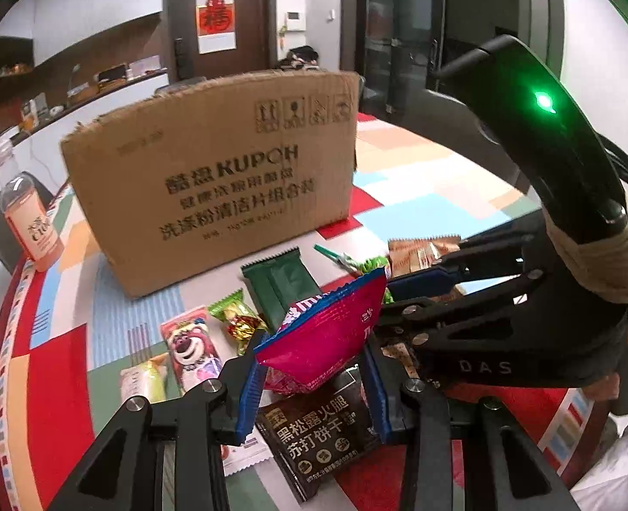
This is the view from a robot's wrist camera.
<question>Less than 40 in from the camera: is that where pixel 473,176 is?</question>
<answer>yep</answer>
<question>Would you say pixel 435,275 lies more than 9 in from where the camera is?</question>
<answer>nope</answer>
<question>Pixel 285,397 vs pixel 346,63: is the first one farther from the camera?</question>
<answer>nope</answer>
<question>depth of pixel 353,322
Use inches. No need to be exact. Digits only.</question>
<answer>4</answer>
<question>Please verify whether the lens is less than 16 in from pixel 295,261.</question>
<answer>yep</answer>
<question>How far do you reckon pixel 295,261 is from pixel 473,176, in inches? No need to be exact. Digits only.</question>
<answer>15</answer>
